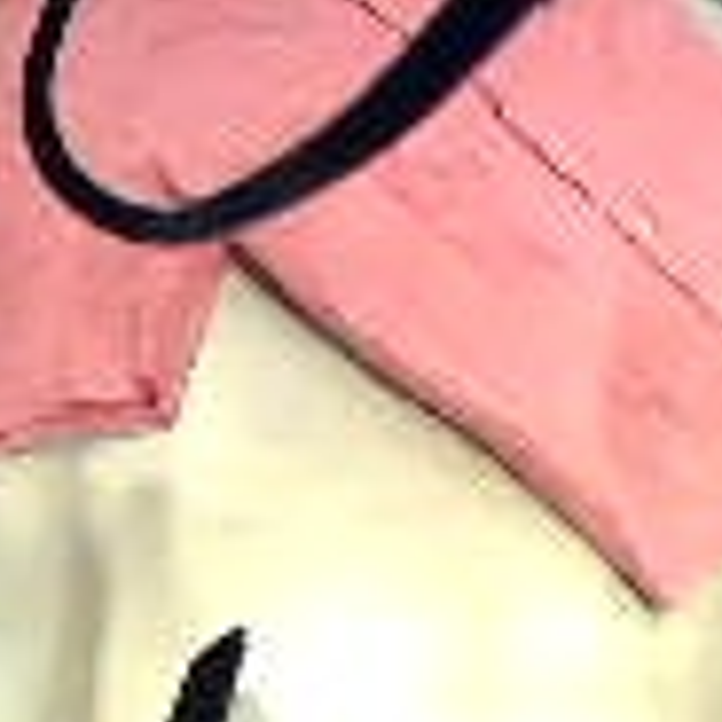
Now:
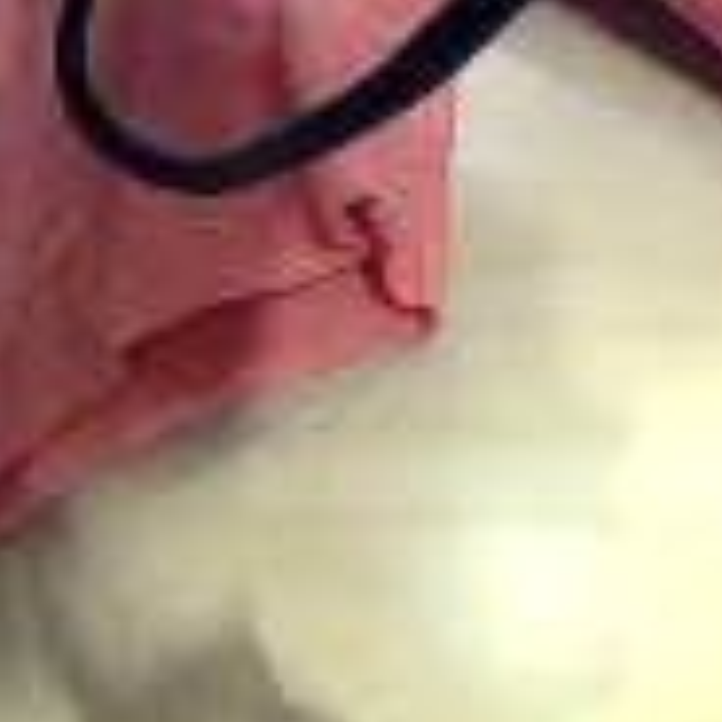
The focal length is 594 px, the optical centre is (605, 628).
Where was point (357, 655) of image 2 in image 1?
[109, 541]
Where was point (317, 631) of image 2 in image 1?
[98, 527]
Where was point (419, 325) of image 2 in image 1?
[163, 421]
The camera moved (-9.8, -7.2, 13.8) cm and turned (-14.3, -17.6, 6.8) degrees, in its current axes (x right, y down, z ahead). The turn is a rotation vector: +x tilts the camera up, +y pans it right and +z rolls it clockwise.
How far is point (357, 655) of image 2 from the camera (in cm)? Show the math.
Match in image 1: (109, 541)
Lens distortion: too large to triangulate
Depth by eye ≈ 9.3 cm
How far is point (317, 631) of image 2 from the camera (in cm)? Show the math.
Match in image 1: (98, 527)
Lens distortion: too large to triangulate
Depth by eye ≈ 8.9 cm
